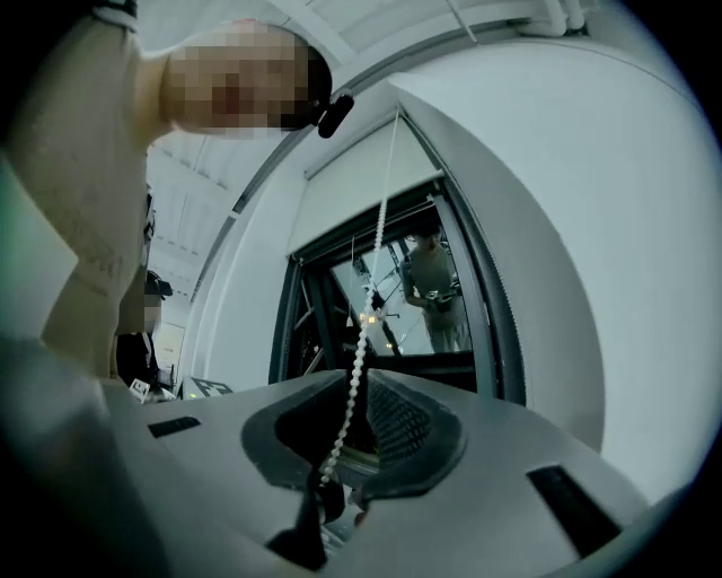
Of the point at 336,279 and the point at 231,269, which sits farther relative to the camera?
the point at 336,279

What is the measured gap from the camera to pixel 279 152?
1.056 metres

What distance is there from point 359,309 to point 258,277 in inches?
26.12

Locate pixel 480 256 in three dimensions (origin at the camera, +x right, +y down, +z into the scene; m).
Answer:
(0.254, -0.064, 0.311)

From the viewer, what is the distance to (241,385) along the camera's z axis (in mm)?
500

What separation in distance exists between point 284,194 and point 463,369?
1.417 m

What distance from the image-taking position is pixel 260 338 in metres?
0.617

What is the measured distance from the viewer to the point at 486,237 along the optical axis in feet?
0.985

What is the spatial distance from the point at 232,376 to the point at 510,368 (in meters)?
0.772

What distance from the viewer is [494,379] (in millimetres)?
247

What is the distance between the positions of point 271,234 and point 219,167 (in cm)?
133.3

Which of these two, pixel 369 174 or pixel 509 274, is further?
pixel 369 174

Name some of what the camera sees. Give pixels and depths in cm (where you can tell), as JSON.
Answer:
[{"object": "chain", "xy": [358, 361]}, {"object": "white roller blind", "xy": [361, 186], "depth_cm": 65.0}]

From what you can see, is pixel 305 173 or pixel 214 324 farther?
pixel 305 173

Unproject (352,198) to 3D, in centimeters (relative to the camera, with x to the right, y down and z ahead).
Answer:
(-2.6, -37.0, 66.2)

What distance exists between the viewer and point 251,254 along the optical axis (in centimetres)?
66.4

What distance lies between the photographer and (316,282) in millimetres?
896

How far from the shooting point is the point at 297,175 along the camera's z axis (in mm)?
1023
